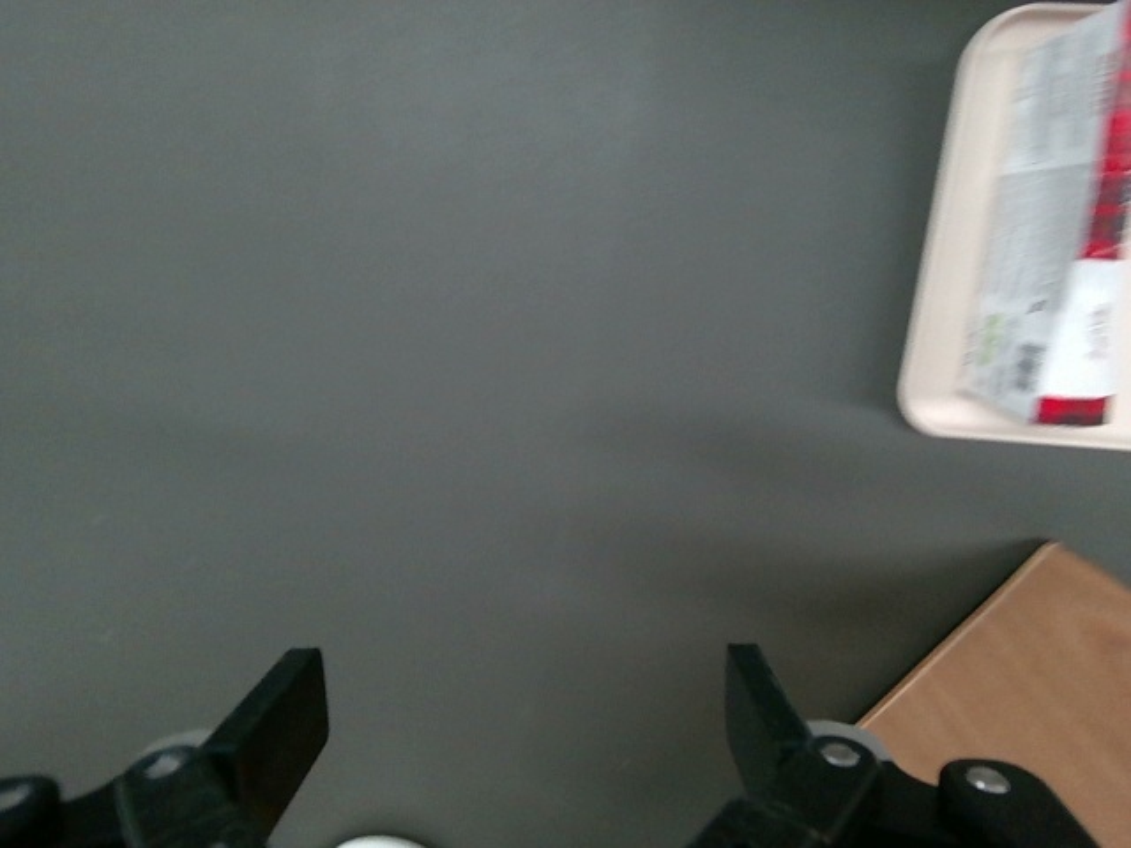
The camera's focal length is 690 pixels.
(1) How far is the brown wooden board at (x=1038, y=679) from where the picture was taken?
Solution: Looks like 17.1 inches.
